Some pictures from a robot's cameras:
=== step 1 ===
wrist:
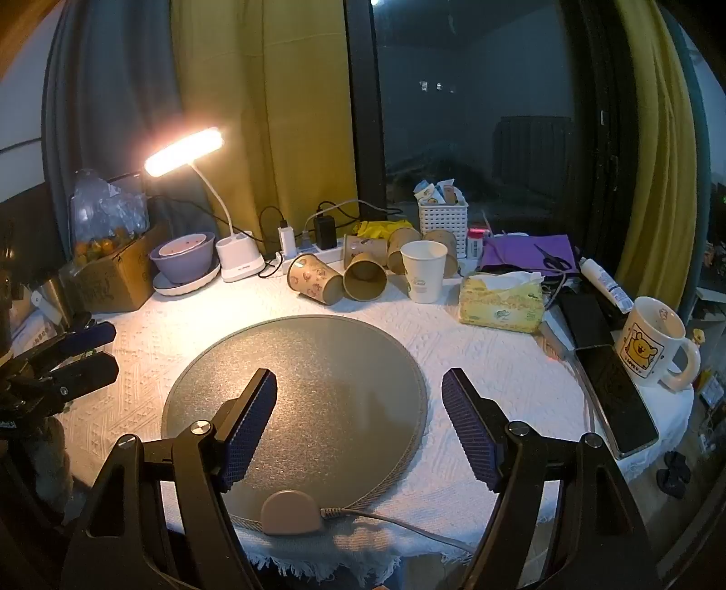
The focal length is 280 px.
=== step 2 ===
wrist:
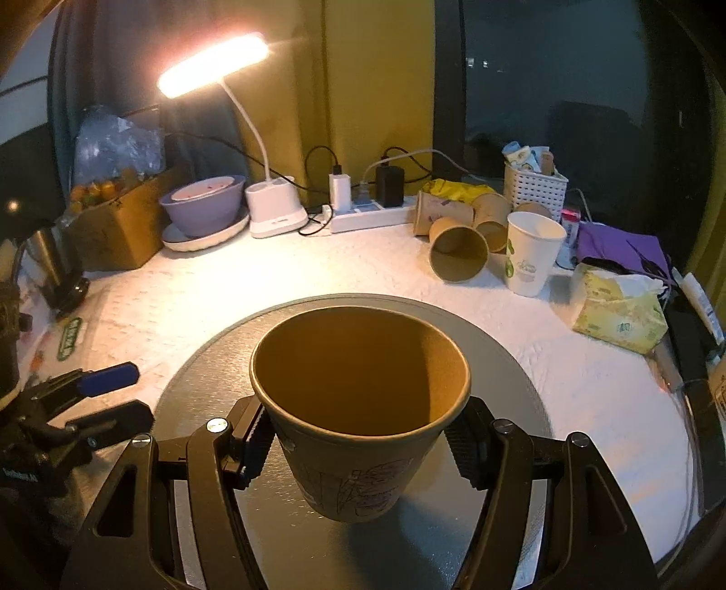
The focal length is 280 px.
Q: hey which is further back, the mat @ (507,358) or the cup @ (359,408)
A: mat
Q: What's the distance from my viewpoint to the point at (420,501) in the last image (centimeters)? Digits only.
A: 13.3
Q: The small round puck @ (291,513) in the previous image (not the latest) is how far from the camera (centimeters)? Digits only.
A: 16.8
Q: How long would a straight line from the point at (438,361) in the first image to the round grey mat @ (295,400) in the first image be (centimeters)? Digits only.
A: 17.5
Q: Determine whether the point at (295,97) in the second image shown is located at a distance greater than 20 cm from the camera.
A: Yes
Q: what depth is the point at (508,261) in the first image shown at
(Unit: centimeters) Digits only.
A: 47.9
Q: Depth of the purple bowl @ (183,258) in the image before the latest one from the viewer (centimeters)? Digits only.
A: 49.9
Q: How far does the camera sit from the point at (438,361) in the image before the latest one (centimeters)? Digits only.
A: 32.7
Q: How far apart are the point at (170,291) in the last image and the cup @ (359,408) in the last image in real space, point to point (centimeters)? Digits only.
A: 33.5
